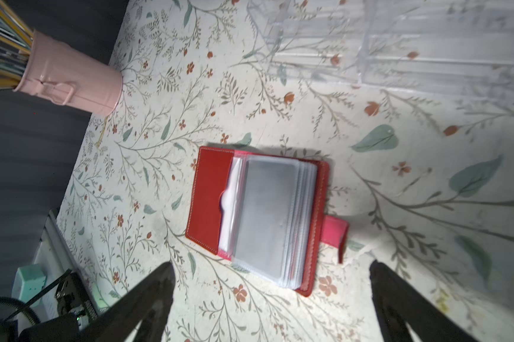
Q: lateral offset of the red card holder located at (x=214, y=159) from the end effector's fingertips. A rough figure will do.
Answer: It's 7 centimeters left.
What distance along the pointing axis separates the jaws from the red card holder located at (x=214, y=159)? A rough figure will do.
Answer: 14 centimeters in the pointing direction.
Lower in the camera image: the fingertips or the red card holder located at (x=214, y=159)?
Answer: The fingertips are lower in the camera image.
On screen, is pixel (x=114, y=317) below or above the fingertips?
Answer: Pixel (x=114, y=317) appears below the fingertips in the photo.
